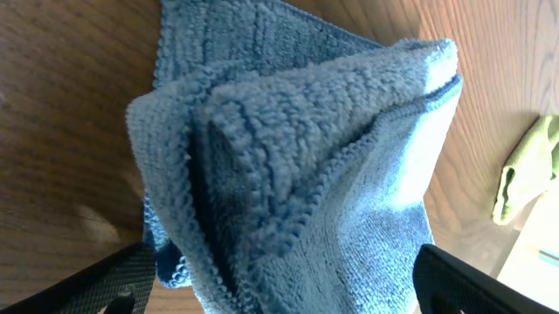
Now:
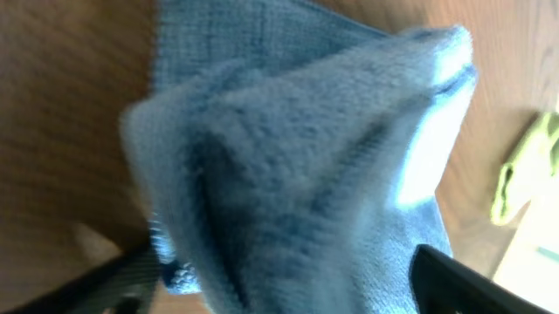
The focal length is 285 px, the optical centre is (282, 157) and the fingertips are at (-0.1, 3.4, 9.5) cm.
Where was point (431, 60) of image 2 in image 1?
[422, 70]
